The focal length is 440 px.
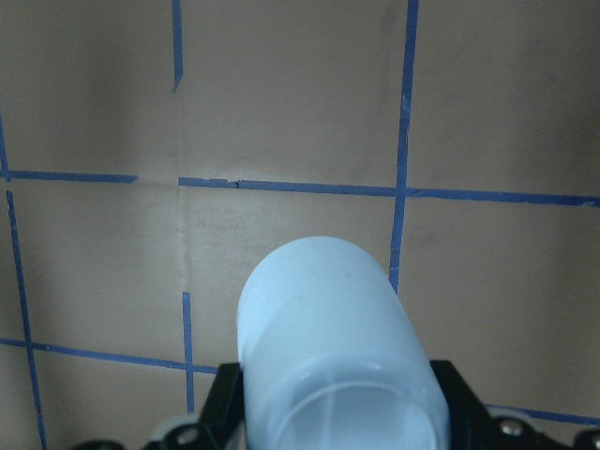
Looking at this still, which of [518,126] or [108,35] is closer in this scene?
[518,126]

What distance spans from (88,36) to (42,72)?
0.075 metres

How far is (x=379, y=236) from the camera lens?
47.0 centimetres

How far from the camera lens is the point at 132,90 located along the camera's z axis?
48.8 cm

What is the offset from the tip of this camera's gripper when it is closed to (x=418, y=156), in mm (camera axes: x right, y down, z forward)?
(107, -128, 283)

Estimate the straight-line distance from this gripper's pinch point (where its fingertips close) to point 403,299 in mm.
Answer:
337

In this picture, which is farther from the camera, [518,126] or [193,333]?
[193,333]

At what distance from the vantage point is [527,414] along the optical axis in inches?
18.99

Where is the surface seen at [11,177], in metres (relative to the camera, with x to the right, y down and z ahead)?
(-0.366, -0.060, 0.547)

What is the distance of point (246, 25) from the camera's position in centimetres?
44.7

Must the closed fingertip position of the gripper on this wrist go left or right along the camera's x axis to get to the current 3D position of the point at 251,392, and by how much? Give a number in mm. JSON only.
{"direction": "left", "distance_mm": 26}

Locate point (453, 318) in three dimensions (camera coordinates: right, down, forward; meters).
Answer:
(0.165, 0.101, 0.475)

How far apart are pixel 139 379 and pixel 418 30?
53.5cm

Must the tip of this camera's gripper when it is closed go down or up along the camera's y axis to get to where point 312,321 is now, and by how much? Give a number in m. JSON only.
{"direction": "up", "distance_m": 0.029}

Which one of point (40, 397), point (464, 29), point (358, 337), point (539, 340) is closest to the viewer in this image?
point (358, 337)

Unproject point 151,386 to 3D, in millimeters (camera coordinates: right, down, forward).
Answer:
(-200, 214, 578)

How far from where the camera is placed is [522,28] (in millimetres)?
398

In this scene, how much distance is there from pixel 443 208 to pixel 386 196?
0.059m

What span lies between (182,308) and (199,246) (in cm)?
8.7

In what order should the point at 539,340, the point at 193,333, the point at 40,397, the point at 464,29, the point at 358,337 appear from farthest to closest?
the point at 40,397, the point at 193,333, the point at 539,340, the point at 464,29, the point at 358,337

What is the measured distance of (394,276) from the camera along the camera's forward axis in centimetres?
47.7

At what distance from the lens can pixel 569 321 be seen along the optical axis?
1.477 feet

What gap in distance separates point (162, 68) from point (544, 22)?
381 mm

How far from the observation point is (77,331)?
1.907 ft

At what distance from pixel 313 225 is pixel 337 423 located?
370 millimetres

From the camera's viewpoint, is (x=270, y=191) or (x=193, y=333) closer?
(x=270, y=191)

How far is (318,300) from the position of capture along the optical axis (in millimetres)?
137
